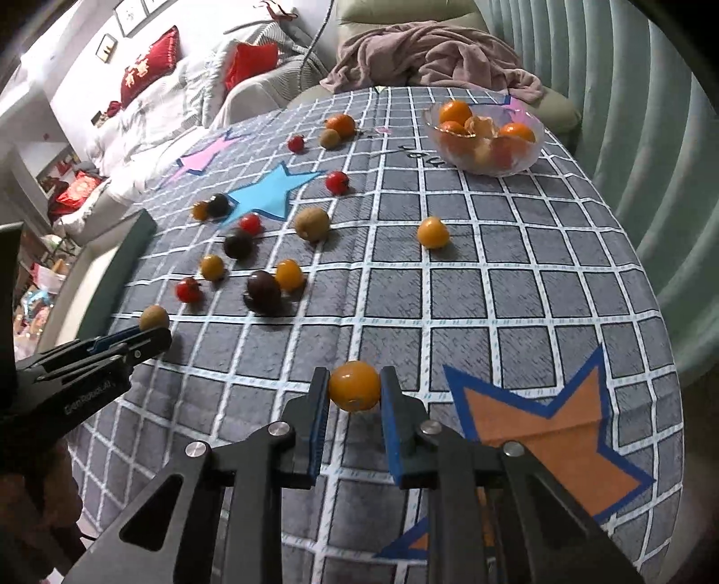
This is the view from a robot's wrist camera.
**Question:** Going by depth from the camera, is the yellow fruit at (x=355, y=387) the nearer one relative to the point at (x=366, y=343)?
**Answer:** Yes.

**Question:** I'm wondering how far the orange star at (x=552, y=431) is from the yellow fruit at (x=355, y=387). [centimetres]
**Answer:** Approx. 11 cm.

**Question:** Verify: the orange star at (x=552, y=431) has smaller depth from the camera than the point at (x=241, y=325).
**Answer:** Yes.

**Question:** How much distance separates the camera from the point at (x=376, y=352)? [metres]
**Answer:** Approx. 0.15 m.

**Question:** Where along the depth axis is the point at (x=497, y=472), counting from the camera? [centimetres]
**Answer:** Approx. 6 cm.

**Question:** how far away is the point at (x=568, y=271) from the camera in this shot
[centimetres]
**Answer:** Approx. 15 cm.

